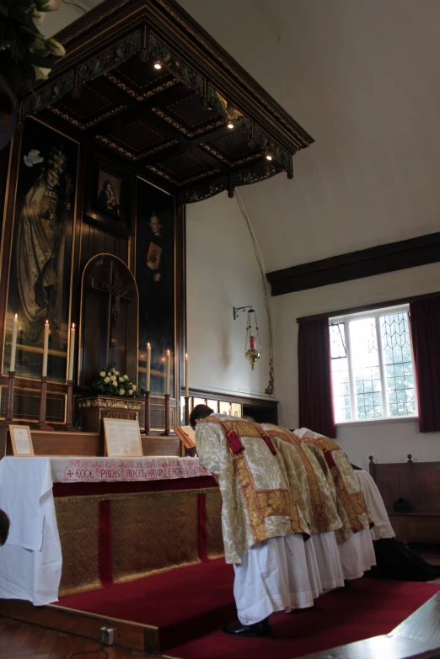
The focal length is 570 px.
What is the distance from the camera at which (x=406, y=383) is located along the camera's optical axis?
10.2m

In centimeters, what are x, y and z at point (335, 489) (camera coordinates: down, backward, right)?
(122, -431, 88)

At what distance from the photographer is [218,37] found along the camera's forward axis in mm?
8852

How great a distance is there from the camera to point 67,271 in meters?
6.88

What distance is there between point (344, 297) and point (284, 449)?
7706mm

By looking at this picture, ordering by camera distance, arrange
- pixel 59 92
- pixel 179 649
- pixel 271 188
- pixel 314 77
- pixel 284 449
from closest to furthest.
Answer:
pixel 179 649 → pixel 284 449 → pixel 59 92 → pixel 314 77 → pixel 271 188

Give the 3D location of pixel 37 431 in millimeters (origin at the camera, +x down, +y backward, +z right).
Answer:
(973, -5406, -1741)

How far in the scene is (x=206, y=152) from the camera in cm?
758

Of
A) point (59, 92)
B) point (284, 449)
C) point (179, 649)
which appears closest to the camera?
point (179, 649)

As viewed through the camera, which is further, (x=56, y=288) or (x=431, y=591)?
(x=56, y=288)

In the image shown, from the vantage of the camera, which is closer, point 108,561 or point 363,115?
point 108,561

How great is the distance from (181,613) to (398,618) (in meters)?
1.38

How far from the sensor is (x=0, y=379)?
5758mm

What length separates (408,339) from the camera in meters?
10.4

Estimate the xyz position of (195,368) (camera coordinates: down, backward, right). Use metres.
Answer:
(0.64, -9.30, -0.41)

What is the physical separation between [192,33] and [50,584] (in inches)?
195

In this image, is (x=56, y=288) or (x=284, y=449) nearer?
(x=284, y=449)

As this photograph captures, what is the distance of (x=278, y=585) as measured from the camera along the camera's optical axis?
123 inches

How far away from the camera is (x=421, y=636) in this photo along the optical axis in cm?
87

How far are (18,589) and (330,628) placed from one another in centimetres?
204

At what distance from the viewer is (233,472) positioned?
133 inches

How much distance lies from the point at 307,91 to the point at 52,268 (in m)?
5.62

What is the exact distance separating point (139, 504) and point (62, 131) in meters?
4.85
